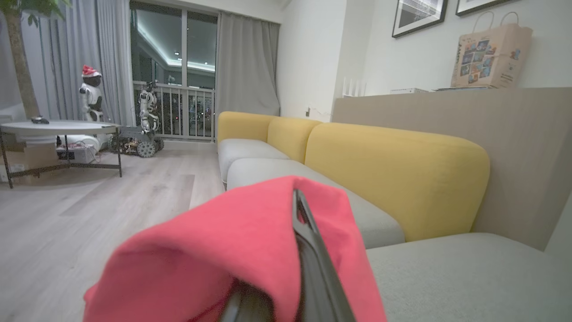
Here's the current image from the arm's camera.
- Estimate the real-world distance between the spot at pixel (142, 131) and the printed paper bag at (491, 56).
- ~3.26 m
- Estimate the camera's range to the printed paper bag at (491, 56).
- ~0.97 m
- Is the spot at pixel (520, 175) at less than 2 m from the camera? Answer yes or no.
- yes
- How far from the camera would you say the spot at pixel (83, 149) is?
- ~2.28 m
